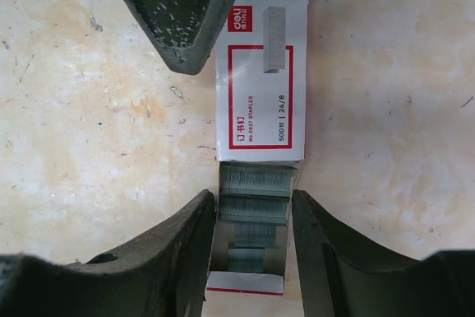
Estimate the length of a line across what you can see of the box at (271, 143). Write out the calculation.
Real size ≈ 3.9 cm
Edges: (217, 142), (304, 145)
Apparent size = √((304 - 217)² + (145 - 142)²) = 87 px
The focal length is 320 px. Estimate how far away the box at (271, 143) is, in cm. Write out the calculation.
Distance = focal length × real size / apparent size = 320 × 3.9 / 87 = 14.3 cm
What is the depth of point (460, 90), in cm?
15.5
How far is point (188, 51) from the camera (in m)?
0.094
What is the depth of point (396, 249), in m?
0.166
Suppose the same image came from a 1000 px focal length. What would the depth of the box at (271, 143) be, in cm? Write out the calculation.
Distance = focal length × real size / apparent size = 1000 × 3.9 / 87 = 44.8 cm
